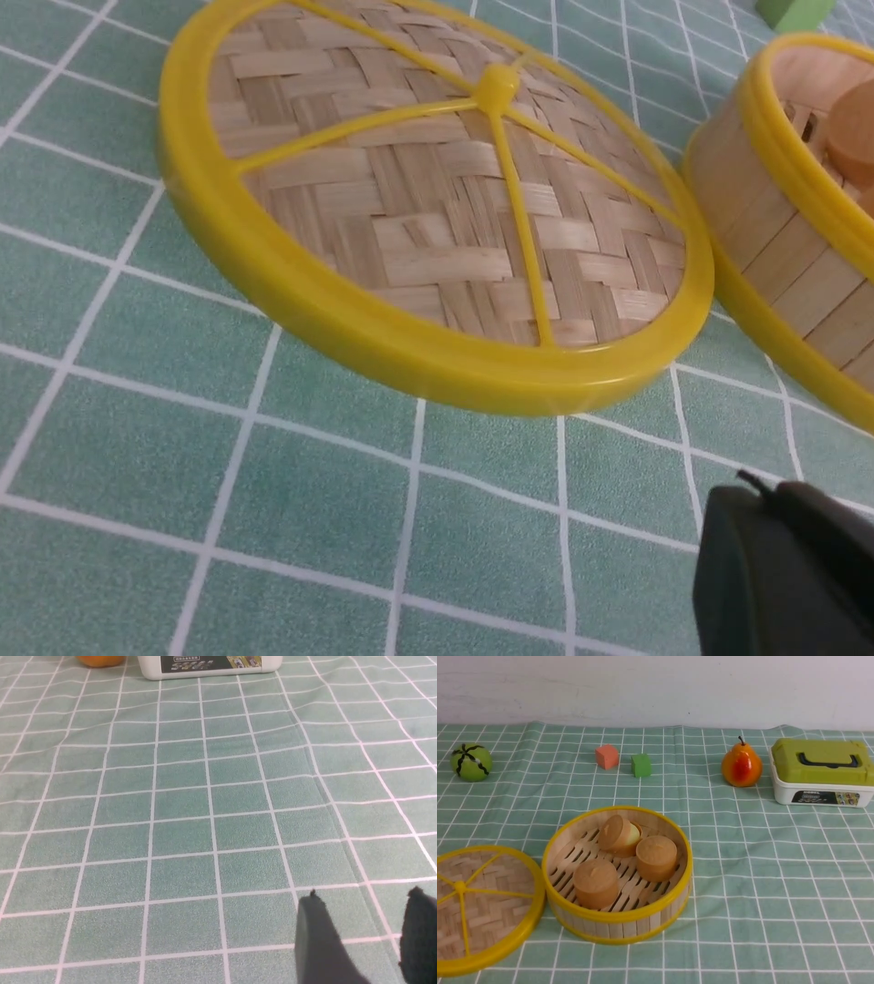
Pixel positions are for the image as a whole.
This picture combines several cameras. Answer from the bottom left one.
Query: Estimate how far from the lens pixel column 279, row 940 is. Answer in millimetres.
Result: 241
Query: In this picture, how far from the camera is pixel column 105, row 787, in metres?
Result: 0.37
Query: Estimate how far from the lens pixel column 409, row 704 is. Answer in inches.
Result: 17
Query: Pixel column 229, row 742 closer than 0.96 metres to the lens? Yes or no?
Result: yes
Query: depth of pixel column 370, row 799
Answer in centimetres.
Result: 32
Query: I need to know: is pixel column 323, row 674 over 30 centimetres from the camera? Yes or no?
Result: yes
